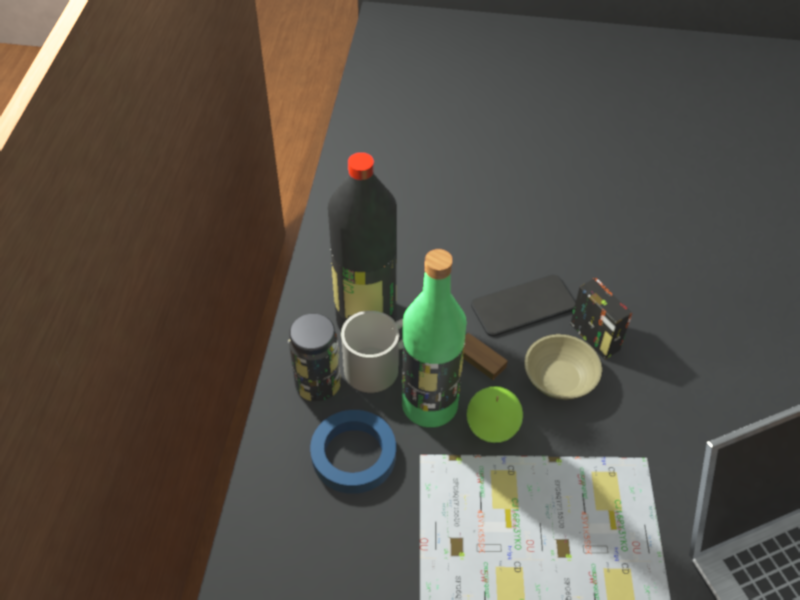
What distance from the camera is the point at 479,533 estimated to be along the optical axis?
1181 millimetres

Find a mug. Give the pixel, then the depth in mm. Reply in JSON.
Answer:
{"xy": [371, 340], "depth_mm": 1335}

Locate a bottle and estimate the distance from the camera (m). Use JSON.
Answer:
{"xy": [433, 347], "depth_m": 1.129}

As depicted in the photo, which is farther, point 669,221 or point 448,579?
point 669,221

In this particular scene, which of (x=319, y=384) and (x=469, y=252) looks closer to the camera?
(x=319, y=384)

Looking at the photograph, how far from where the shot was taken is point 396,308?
139.8 cm

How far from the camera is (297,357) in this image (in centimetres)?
122.0

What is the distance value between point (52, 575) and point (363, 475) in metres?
0.437

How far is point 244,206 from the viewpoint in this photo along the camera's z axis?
2.024 meters

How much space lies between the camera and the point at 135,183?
1.386 m

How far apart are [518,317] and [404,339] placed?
0.272 metres

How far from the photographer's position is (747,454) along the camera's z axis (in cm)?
106.3

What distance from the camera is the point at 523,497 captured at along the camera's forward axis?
1.212 metres

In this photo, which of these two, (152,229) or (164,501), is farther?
(164,501)

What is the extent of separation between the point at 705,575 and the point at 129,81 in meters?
0.991

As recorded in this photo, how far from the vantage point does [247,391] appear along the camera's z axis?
2.182 m

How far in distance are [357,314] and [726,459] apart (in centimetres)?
50.3

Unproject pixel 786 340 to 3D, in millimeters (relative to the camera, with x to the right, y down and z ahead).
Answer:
(556, 58, 1367)

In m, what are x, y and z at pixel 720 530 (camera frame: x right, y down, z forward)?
(0.383, 0.275, 1.135)
